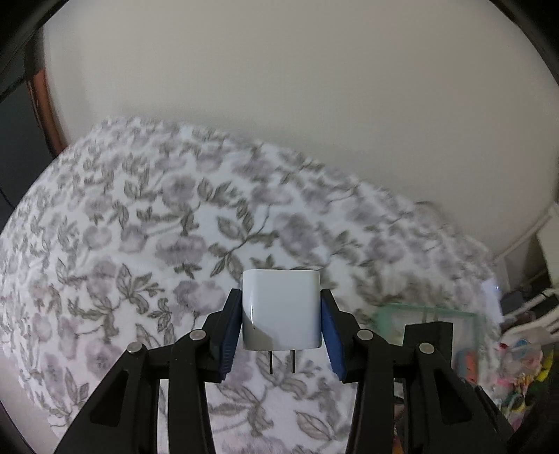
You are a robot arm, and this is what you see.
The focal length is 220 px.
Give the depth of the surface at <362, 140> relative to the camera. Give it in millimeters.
365 millimeters.
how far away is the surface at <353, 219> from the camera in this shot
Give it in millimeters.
334 millimeters.
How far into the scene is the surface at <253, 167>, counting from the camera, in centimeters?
36.6 centimeters.
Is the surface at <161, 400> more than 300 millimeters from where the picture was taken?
Nope.
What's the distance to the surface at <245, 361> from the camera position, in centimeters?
20.6 centimeters.
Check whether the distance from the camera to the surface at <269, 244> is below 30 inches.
Yep.
